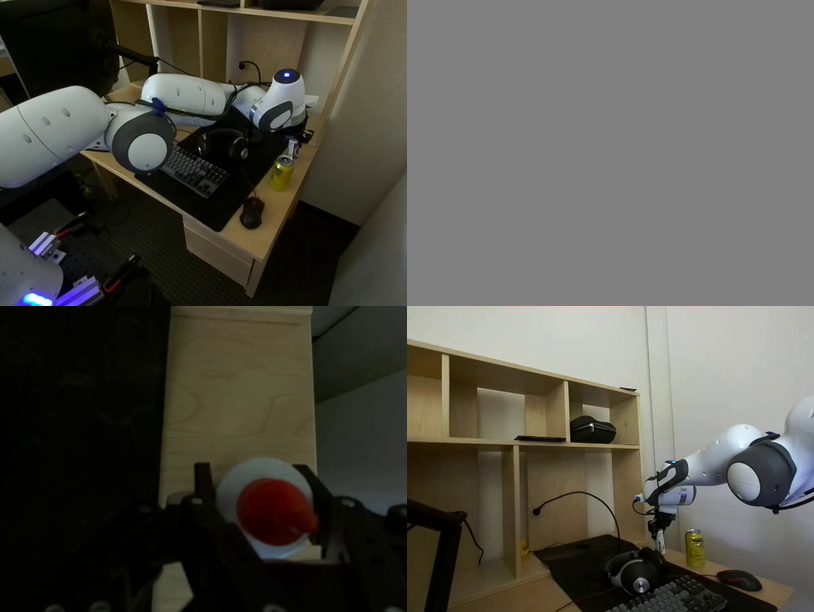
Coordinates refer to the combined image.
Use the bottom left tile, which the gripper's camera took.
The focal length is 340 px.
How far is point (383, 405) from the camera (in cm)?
62.9
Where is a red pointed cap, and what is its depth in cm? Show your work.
Pixel: (267, 510)
Edge pixels: (260, 479), (289, 544)
Size in pixels = sqrt((289 - 260)^2 + (544 - 479)^2) = 71 px
Real size ≈ 2.5 cm
Distance = focal length * real size / size in pixels = 340 * 2.5 / 71 = 12.0 cm
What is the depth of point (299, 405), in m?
0.250
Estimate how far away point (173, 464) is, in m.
0.230
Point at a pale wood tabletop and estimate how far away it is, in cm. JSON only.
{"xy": [239, 393], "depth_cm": 24.2}
